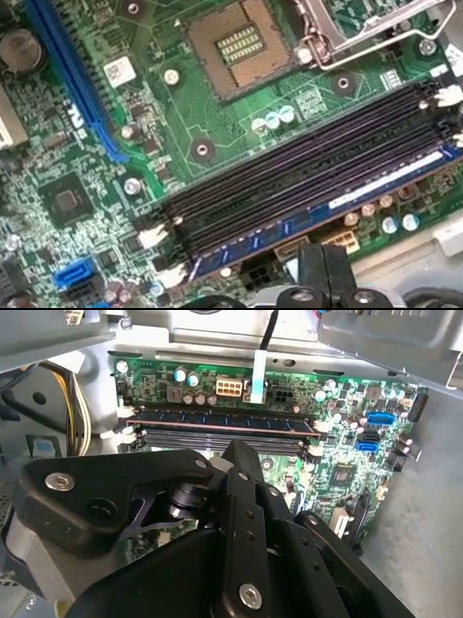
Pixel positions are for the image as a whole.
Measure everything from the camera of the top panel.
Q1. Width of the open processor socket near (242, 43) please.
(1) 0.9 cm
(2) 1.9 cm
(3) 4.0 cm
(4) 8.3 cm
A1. (3)

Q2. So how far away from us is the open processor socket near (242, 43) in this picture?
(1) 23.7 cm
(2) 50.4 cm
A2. (1)

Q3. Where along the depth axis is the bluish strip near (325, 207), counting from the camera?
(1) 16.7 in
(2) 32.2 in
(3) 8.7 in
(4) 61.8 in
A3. (3)

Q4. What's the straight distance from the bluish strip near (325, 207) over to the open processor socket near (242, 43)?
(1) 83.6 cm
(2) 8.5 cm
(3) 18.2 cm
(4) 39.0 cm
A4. (2)

